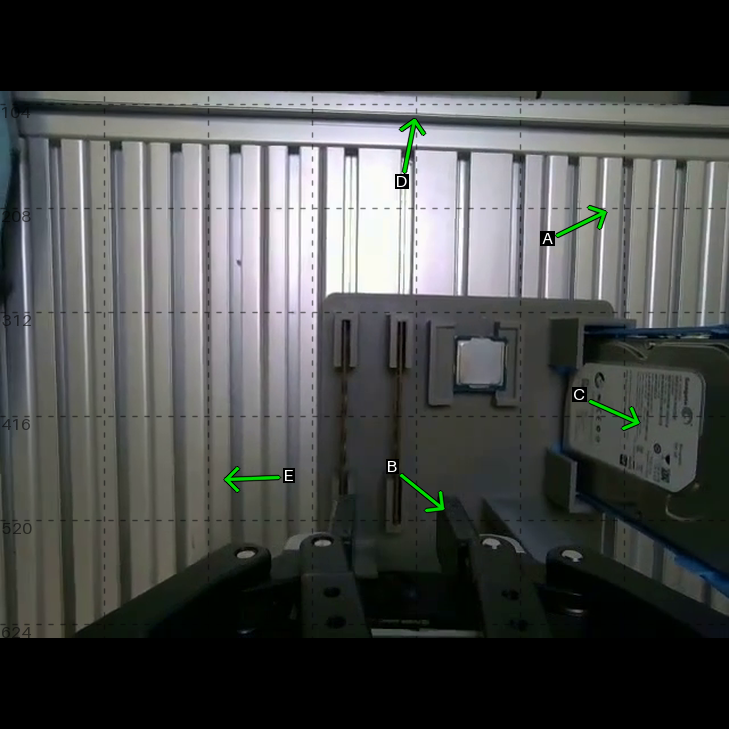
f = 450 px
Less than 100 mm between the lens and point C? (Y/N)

N

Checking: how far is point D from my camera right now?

Roughly 308 mm

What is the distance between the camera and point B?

Roughly 144 mm

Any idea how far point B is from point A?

Roughly 276 mm

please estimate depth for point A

Roughly 319 mm

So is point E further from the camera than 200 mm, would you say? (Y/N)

Y

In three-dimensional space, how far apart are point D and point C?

Roughly 240 mm

